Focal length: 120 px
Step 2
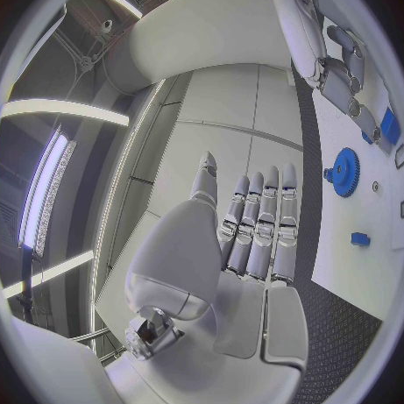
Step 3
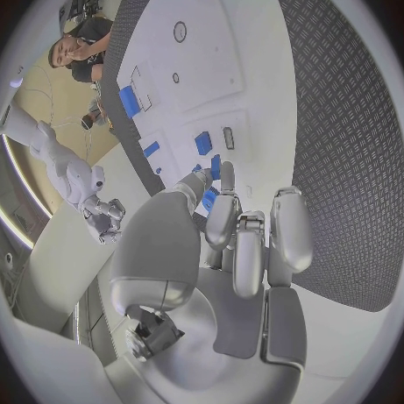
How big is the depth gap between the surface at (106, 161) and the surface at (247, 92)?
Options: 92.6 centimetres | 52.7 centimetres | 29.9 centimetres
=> 92.6 centimetres
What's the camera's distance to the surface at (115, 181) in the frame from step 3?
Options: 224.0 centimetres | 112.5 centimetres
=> 112.5 centimetres
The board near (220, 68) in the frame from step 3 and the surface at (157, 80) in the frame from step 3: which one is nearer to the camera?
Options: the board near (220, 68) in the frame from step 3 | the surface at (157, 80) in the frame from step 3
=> the board near (220, 68) in the frame from step 3
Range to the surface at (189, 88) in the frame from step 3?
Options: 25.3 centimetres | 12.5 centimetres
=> 12.5 centimetres
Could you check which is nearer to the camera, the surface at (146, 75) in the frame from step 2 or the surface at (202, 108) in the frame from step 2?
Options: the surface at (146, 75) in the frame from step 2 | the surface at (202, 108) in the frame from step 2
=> the surface at (202, 108) in the frame from step 2
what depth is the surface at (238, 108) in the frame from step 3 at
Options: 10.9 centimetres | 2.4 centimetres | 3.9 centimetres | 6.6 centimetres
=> 10.9 centimetres
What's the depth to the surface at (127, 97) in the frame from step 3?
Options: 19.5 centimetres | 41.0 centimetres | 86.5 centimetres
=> 19.5 centimetres
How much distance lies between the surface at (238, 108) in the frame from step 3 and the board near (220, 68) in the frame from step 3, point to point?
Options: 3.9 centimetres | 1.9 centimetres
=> 3.9 centimetres
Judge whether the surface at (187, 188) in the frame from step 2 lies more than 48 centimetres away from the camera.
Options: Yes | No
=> Yes
